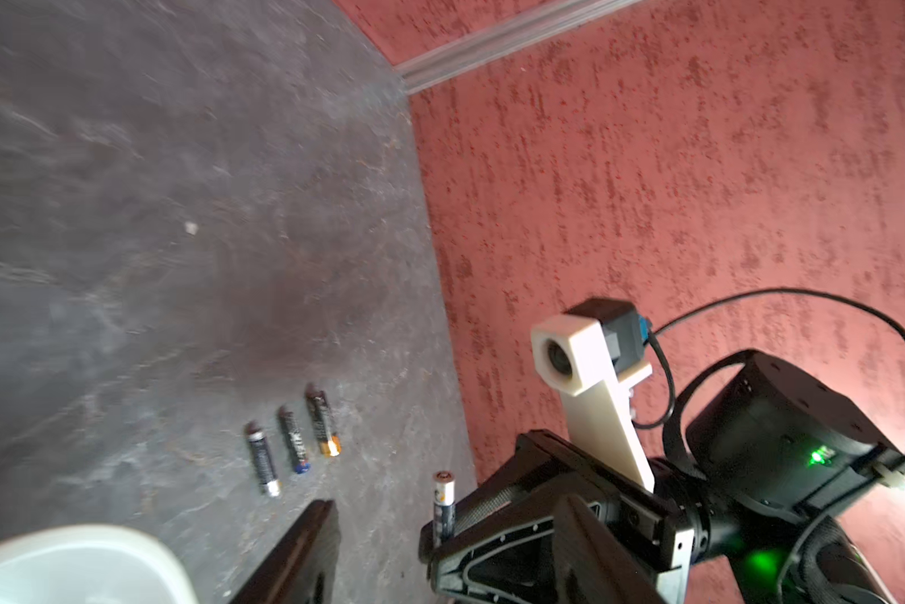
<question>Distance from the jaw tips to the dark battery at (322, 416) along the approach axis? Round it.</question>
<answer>The dark battery at (322, 416): 17 centimetres.</answer>
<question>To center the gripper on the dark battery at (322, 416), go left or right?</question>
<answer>For the dark battery at (322, 416), it's left.</answer>
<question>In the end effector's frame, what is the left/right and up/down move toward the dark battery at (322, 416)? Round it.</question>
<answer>Move the gripper 10 centimetres left and 13 centimetres down.</answer>
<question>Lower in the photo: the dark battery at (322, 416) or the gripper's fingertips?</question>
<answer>In the photo, the gripper's fingertips appear lower than the dark battery at (322, 416).</answer>
